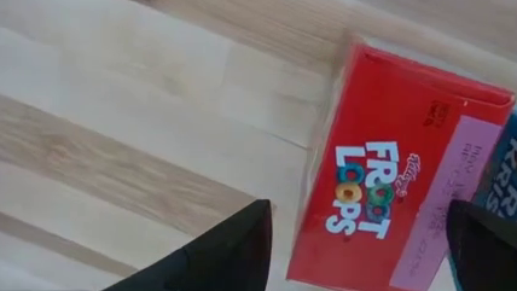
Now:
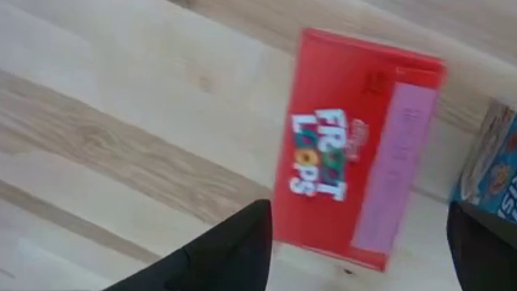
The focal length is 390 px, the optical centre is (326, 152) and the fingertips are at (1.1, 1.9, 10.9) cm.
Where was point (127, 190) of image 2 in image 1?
[96, 201]
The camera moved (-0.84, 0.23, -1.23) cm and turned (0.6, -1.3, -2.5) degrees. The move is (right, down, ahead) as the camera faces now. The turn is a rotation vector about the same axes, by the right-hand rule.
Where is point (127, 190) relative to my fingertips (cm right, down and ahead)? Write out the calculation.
In image 1: (96, 201)
Lens distortion: small
Without the rotation = (96, 201) rotated by (-0.6, 1.3, 2.5) degrees = (106, 195)
Shift in x = 106 - 127 = -21 px
Pixels from centre = 106 - 326 = -220 px
Depth = (focal length * move right - pixels from centre * move ahead) / shift = (390 * (-0.84) - (-220) * (-1.23)) / (-21) = (-327.6 - 270.6) / (-21) = -598.2 / (-21) = 28.5 cm
Right of the camera ≈ -14.7 cm
Down from the camera ≈ 2.8 cm
Offset = (right, down, depth) - fingertips = (-14.7, 2.8, 28.5) - (1.1, 1.9, 10.9) = (-15.8, 0.9, 17.6) cm
Between the fingers? no
